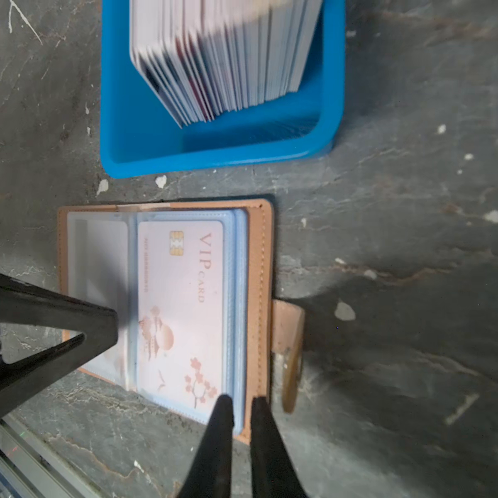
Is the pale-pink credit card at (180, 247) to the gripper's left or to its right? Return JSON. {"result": "left"}
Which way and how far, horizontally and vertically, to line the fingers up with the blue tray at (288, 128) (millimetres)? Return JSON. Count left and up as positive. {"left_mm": -17, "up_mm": 78}
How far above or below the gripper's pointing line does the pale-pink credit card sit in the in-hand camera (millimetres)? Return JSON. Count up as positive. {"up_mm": 27}
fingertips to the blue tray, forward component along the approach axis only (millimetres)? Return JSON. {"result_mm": 62}
